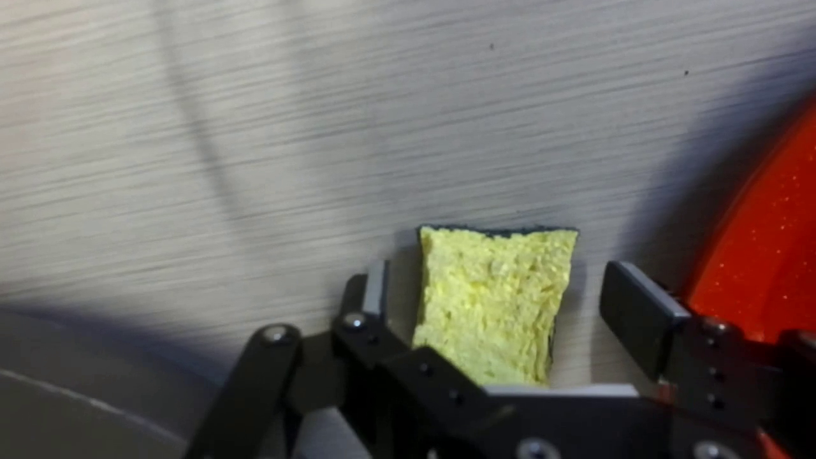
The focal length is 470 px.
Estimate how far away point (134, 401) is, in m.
0.14
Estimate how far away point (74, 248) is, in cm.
17.3
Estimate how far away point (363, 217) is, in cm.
16.5
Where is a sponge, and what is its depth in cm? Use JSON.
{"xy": [493, 293], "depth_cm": 15.8}
